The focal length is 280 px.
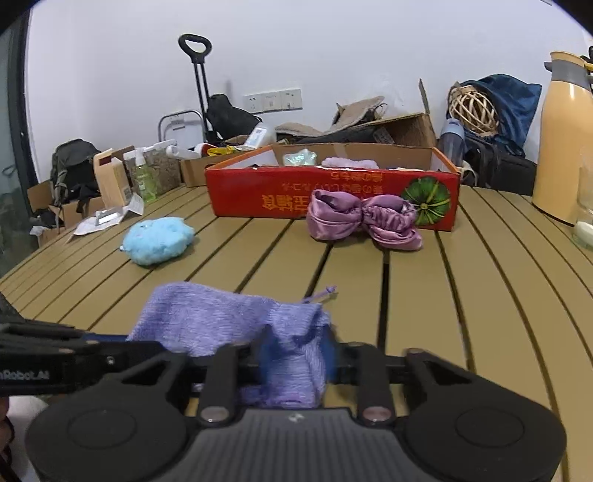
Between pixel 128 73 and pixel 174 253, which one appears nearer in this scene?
pixel 174 253

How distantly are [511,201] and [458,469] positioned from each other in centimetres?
52.8

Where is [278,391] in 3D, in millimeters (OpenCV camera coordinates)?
(-9, 71, 117)

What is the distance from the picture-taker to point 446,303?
0.616 ft

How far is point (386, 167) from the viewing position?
0.493 m

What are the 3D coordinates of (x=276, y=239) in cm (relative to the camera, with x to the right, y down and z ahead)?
(-2.2, -0.1, 31.2)

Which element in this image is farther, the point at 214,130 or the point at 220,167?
the point at 214,130

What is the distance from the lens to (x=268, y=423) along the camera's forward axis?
49 mm

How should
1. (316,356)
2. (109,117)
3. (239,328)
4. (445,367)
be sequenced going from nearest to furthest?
1. (445,367)
2. (316,356)
3. (239,328)
4. (109,117)

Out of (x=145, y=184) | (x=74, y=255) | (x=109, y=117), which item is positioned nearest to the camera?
(x=74, y=255)

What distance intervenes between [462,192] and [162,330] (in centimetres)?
50.0

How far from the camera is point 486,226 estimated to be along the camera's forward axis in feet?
1.002

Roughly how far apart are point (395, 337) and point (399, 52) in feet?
3.590

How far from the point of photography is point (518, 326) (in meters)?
0.150

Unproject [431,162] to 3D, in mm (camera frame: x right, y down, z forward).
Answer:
(248, -150, 458)

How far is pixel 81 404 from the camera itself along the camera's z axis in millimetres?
43

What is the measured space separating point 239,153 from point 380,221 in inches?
15.09

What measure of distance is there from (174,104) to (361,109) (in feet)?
3.199

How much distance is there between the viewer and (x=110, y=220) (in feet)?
1.603

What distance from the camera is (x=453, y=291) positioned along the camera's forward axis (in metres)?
0.203

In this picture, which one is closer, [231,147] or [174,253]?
[174,253]

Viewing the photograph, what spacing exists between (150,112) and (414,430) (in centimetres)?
161.4

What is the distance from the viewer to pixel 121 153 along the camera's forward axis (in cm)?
134.4
